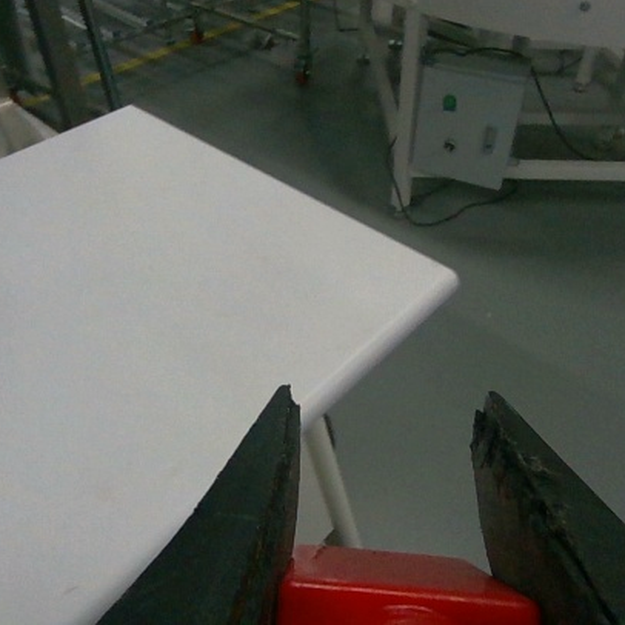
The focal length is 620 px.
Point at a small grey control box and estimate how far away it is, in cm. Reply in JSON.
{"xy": [471, 93], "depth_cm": 150.8}
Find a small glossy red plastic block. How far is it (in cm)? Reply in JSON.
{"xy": [331, 585], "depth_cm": 7.4}
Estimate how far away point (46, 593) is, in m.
0.335
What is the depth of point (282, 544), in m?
0.083
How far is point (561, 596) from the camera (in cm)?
6.9
